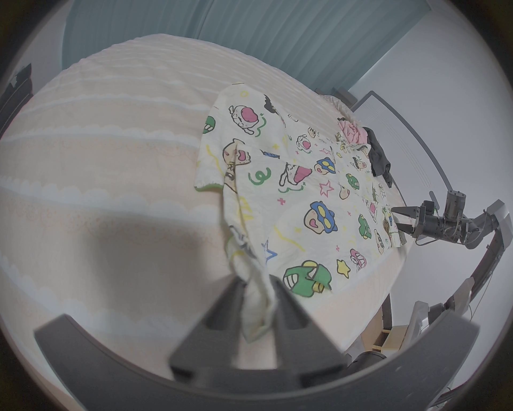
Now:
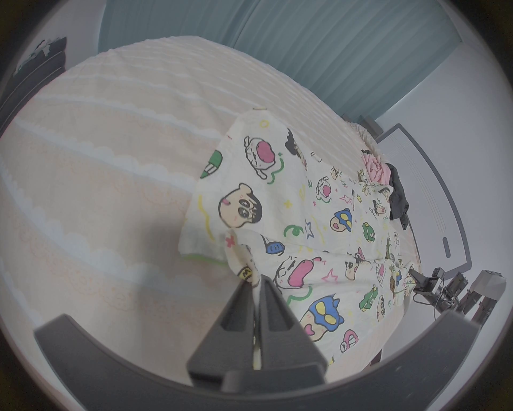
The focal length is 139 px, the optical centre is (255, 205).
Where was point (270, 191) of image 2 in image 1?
[258, 142]
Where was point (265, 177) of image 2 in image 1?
[252, 133]
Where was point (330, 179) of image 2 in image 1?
[309, 137]
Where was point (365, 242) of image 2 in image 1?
[351, 188]
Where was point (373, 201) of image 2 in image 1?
[353, 157]
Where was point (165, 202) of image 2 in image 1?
[176, 154]
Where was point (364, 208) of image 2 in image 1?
[345, 162]
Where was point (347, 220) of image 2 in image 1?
[328, 165]
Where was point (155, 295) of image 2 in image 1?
[179, 223]
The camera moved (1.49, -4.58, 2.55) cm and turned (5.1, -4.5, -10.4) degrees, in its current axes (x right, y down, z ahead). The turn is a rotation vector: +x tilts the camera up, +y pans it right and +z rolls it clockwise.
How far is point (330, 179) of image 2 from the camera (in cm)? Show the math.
Same point in image 1: (309, 137)
Lens distortion: too large to triangulate
Depth by eye ~ 24.2 cm
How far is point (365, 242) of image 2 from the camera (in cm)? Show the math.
Same point in image 1: (351, 188)
Lens distortion: too large to triangulate
Depth by eye ~ 22.7 cm
